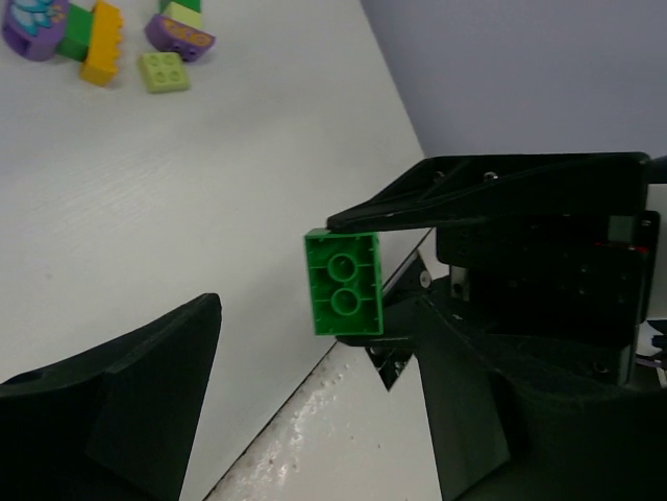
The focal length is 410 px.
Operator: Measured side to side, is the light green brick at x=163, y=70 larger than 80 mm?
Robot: no
